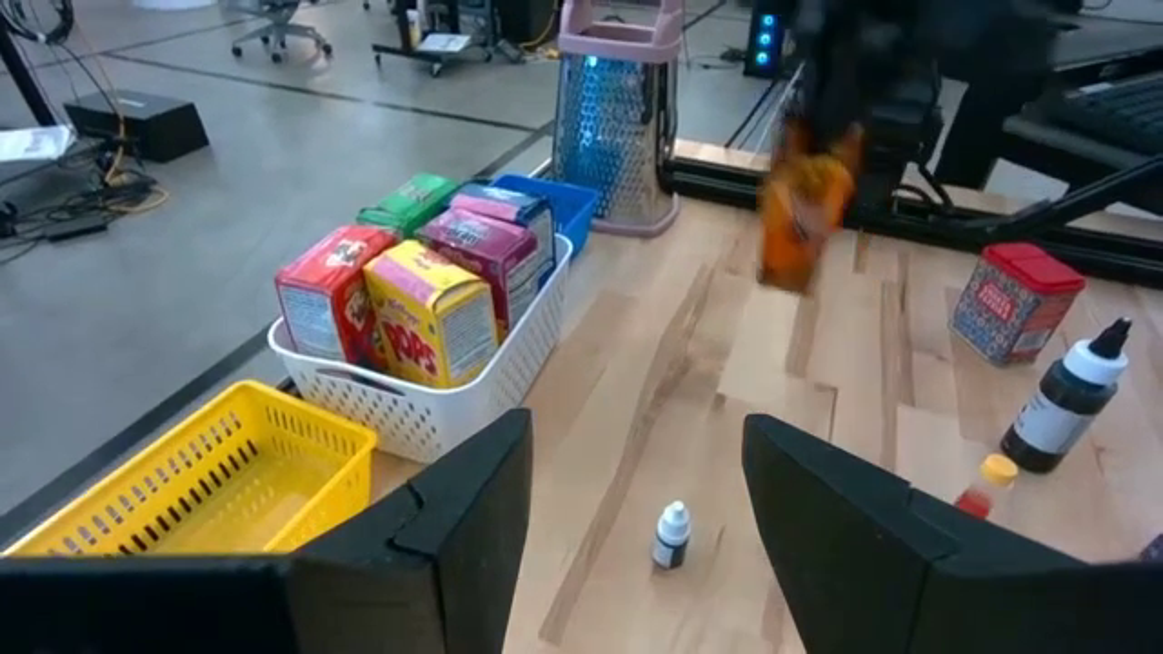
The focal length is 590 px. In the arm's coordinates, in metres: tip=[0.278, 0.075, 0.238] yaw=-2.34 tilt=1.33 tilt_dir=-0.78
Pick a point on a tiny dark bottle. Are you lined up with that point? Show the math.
Tiny dark bottle: at (1076, 387)
Going straight down, the gripper lands: below the image
Error right in the image ≈ 0.297 m
Error up in the image ≈ 0.200 m
Image right, in the arm's axes = (cos(yaw), sin(yaw)) = (cos(-2.34), sin(-2.34)) = (-0.696, -0.718)
Image up, in the arm's axes = (-sin(yaw), cos(yaw)) = (0.718, -0.696)
Move = error right × image right + error up × image up = 0.297 × (-0.696, -0.718) + 0.200 × (0.718, -0.696) = (-0.063, -0.352) m
Target = tip + move = (0.278, 0.075) + (-0.063, -0.352) = (0.215, -0.277) m
Distance to move = √((-0.063)² + (-0.352)²) = 0.358 m
Lined up (within 0.02 m)? 0.358 ≥ 0.02, so no
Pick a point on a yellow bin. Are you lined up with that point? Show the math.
Yellow bin: at (251, 478)
Going straight down, the gripper lands: below the image
Error right in the image ≈ -0.219 m
Error up in the image ≈ 0.182 m
Image right, in the arm's axes = (cos(yaw), sin(yaw)) = (cos(-2.34), sin(-2.34)) = (-0.696, -0.718)
Image up, in the arm's axes = (-sin(yaw), cos(yaw)) = (0.718, -0.696)
Move = error right × image right + error up × image up = -0.219 × (-0.696, -0.718) + 0.182 × (0.718, -0.696) = (0.283, 0.031) m
Target = tip + move = (0.278, 0.075) + (0.283, 0.031) = (0.561, 0.106) m
Distance to move = √(0.283² + 0.031²) = 0.285 m
Lined up (within 0.02 m)? 0.285 ≥ 0.02, so no
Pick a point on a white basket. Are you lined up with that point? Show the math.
White basket: at (422, 418)
Going straight down, the gripper lands: below the image
Error right in the image ≈ -0.102 m
Error up in the image ≈ 0.181 m
Image right, in the arm's axes = (cos(yaw), sin(yaw)) = (cos(-2.34), sin(-2.34)) = (-0.696, -0.718)
Image up, in the arm's axes = (-sin(yaw), cos(yaw)) = (0.718, -0.696)
Move = error right × image right + error up × image up = -0.102 × (-0.696, -0.718) + 0.181 × (0.718, -0.696) = (0.201, -0.053) m
Target = tip + move = (0.278, 0.075) + (0.201, -0.053) = (0.479, 0.022) m
Distance to move = √(0.201² + (-0.053)²) = 0.208 m
Lined up (within 0.02 m)? 0.208 ≥ 0.02, so no
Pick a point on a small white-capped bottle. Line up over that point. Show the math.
Small white-capped bottle: at (673, 536)
Going straight down, the gripper lands: below the image
Error right in the image ≈ 0.044 m
Error up in the image ≈ 0.127 m
Image right, in the arm's axes = (cos(yaw), sin(yaw)) = (cos(-2.34), sin(-2.34)) = (-0.696, -0.718)
Image up, in the arm's axes = (-sin(yaw), cos(yaw)) = (0.718, -0.696)
Move = error right × image right + error up × image up = 0.044 × (-0.696, -0.718) + 0.127 × (0.718, -0.696) = (0.061, -0.120) m
Target = tip + move = (0.278, 0.075) + (0.061, -0.120) = (0.339, -0.045) m
Distance to move = √(0.061² + (-0.120)²) = 0.135 m
Already lined up (within 0.02 m)? 0.135 ≥ 0.02, so no
